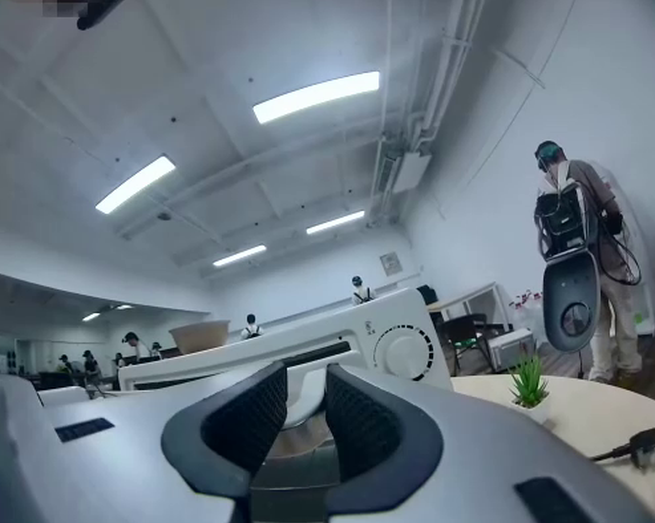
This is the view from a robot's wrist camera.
What's the range from the camera to the surface at (184, 146)?
[A] 4.54 m
[B] 2.04 m
[C] 1.37 m
[D] 3.04 m
B
What's the range from the camera to the surface at (253, 209)?
[A] 5.03 m
[B] 3.53 m
B
What's the range from the camera to the surface at (443, 154)?
[A] 0.99 m
[B] 1.65 m
[C] 4.56 m
[D] 2.74 m
D
What's the range from the camera to the surface at (294, 106)?
[A] 0.91 m
[B] 1.51 m
B
